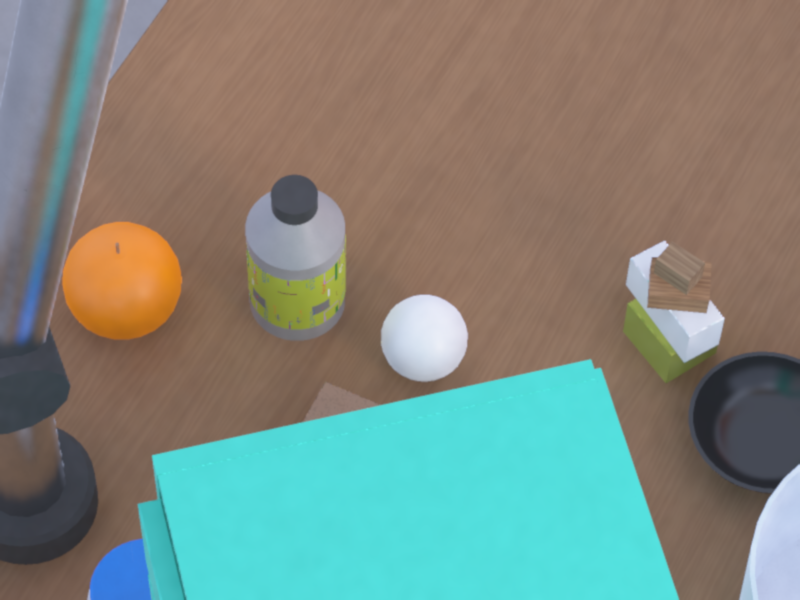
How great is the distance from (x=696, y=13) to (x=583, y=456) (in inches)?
28.34

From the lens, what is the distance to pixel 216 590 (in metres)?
1.323

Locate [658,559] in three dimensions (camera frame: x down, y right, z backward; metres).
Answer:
(0.124, 0.123, -1.335)

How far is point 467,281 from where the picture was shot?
189.5 cm

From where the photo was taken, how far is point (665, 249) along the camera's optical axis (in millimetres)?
1785

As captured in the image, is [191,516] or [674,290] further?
[674,290]

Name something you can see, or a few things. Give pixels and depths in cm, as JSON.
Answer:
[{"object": "bowl", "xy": [749, 419], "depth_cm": 184.0}, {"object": "bottle", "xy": [296, 260], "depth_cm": 179.0}]

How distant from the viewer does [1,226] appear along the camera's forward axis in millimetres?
1499

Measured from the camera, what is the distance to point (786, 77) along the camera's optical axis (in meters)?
1.986

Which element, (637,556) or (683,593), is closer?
(637,556)

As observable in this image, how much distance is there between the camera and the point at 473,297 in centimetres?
188.9

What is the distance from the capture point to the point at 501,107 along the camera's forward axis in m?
1.969

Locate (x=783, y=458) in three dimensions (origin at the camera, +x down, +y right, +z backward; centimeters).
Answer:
(10.3, 25.0, -182.6)

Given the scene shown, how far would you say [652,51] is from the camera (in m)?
1.996

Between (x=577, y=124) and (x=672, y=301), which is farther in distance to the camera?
(x=577, y=124)

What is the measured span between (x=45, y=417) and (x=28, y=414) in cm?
1.3

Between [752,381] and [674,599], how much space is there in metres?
0.539

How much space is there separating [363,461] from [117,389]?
518 millimetres
